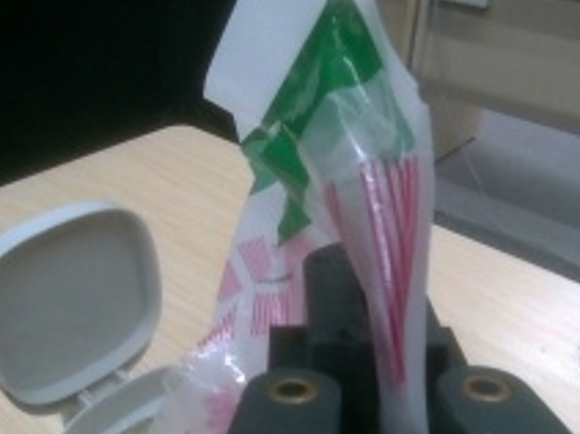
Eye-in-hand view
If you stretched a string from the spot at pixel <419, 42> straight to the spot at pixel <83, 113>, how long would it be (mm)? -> about 1086 millimetres
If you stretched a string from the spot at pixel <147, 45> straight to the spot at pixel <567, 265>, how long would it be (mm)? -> about 1245 millimetres
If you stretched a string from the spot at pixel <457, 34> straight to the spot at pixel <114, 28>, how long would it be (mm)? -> about 1046 millimetres
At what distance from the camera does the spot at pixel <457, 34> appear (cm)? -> about 167.3 centimetres
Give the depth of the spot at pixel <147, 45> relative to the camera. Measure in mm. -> about 1030 millimetres
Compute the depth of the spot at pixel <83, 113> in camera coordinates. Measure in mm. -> about 968 millimetres
